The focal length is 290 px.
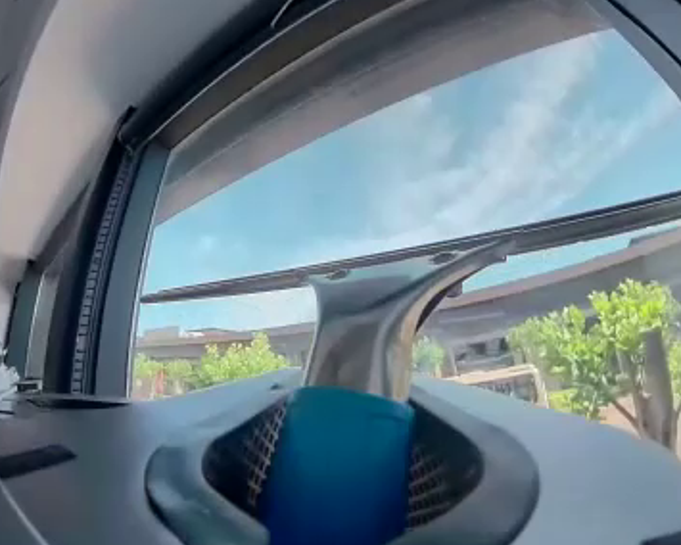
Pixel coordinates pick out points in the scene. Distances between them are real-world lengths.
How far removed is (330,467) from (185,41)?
649 mm

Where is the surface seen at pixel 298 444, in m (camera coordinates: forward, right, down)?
(0.077, -0.012, 0.048)

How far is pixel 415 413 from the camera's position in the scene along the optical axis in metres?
0.085

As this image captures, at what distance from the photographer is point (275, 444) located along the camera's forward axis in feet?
0.267

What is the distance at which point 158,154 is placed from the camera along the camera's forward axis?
1.637 feet

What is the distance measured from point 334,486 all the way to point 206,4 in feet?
2.032

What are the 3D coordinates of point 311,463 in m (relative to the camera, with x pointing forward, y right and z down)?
(0.074, -0.008, 0.053)

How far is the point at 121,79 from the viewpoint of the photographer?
1.477 feet

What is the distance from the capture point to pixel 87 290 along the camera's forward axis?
39.6 cm

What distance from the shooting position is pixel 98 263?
411mm

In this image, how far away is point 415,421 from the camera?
8.5cm

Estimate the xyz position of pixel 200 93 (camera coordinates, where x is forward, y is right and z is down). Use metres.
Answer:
(0.390, -0.233, -0.286)

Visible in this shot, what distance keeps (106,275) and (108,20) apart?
0.465 metres

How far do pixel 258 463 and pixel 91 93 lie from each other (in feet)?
2.635

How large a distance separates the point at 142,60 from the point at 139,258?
399 mm

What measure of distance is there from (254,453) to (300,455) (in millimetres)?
13

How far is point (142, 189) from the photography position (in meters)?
0.471

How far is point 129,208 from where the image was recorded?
0.447 meters
